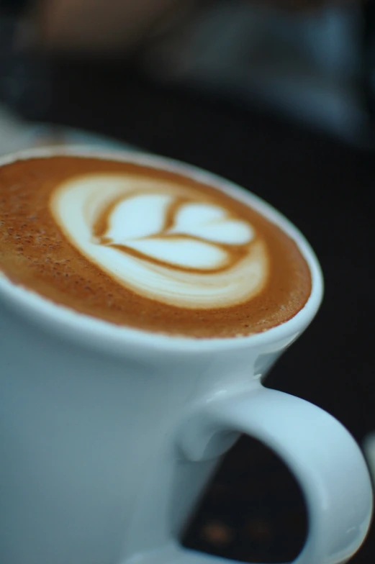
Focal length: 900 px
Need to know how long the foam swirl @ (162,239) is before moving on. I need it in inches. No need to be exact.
Around 2 in long.
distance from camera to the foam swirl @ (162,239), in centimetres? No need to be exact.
It's roughly 20 cm from the lens.
